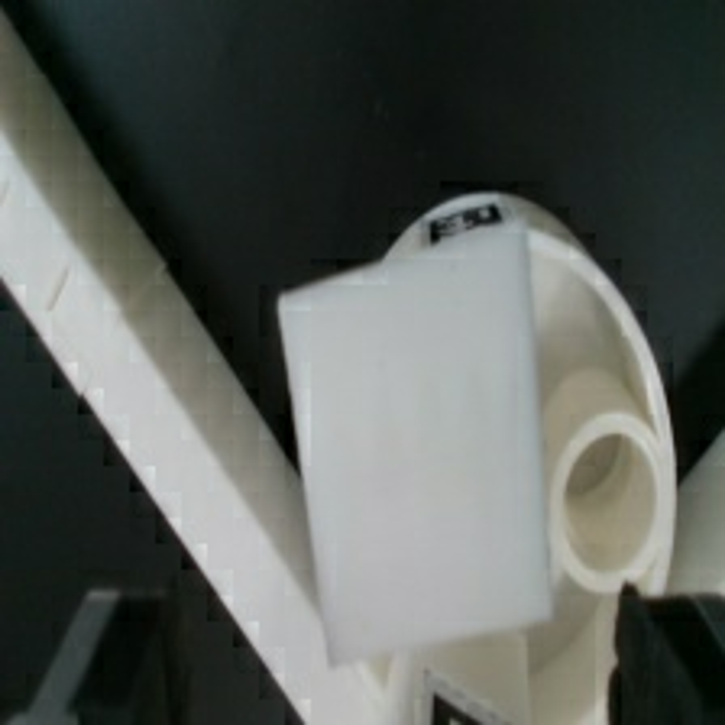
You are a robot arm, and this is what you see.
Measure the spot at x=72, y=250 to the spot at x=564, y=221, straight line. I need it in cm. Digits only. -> 14.4
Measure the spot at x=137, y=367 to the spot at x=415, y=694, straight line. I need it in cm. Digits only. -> 9.3
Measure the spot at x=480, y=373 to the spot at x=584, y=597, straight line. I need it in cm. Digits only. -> 12.2
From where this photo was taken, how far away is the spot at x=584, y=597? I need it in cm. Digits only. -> 17.0
